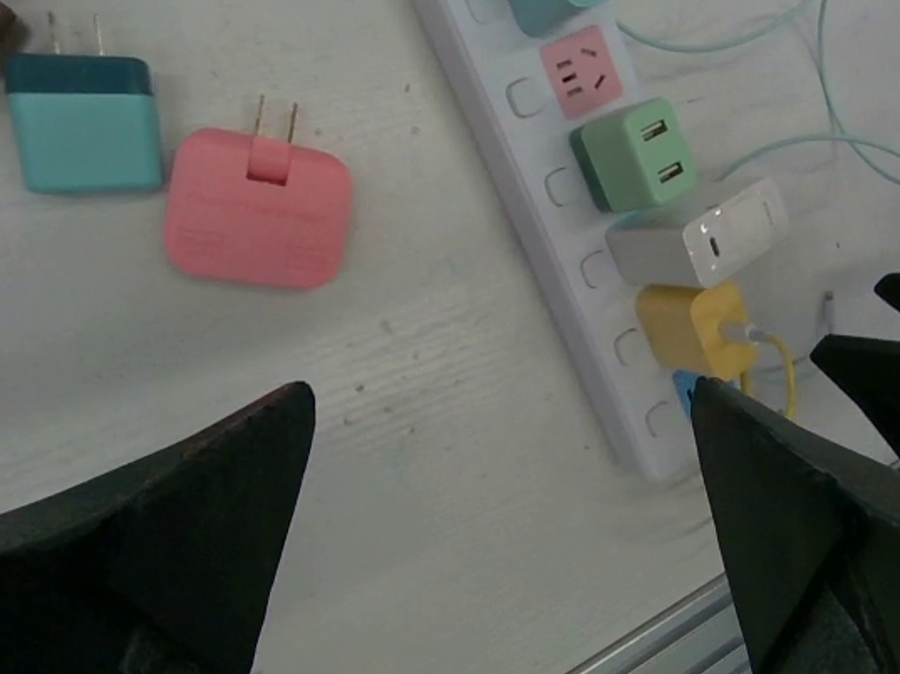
Prompt: Relative to the gripper, is the pink adapter on the right or the left in this photo?
A. right
B. left
Response: B

Prompt: If the robot picked up the pink adapter, which horizontal direction would it need to carry it to reach the yellow plug?
A. right
B. left
Response: A

Prompt: is the yellow plug down or up from the pink adapter in the frame
A. down
B. up
Response: A

